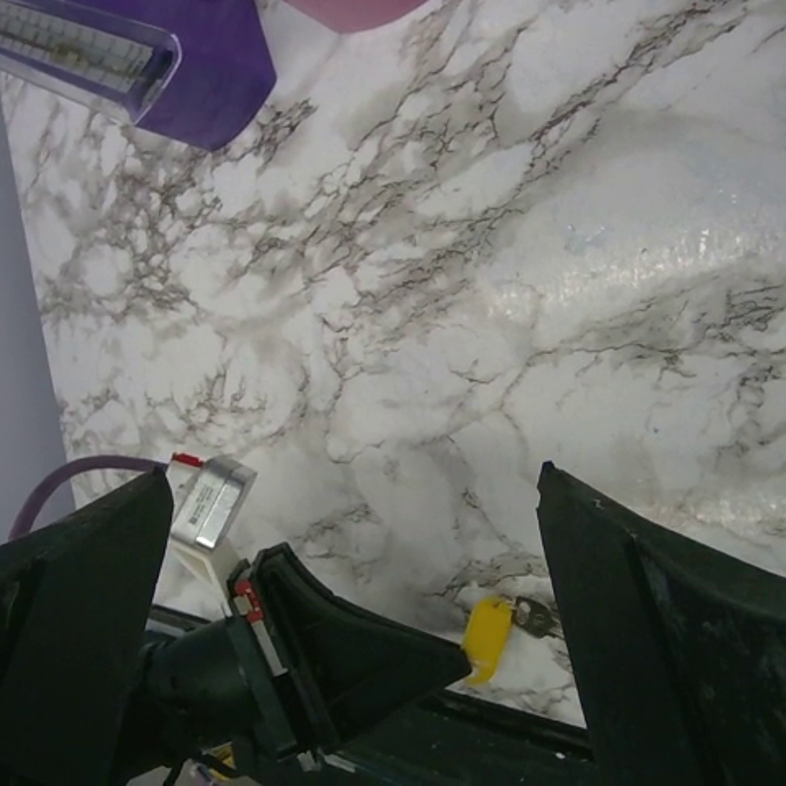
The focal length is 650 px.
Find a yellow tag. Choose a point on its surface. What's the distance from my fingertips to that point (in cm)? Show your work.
Where the fingertips would meet: pixel (353, 481), depth ≈ 14.9 cm
Yellow tag: pixel (490, 623), depth ≈ 34.8 cm
Forward = object depth − fingertip depth = 34.8 − 14.9 = 19.9 cm
Right of the fingertips ≈ 6.6 cm
Down from the fingertips ≈ 10.3 cm
Distance = √(forward² + right² + down²) = √(19.9² + 6.6² + 10.3²) = 23.4 cm
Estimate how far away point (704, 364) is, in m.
0.271
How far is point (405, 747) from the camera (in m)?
0.439
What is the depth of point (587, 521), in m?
0.113
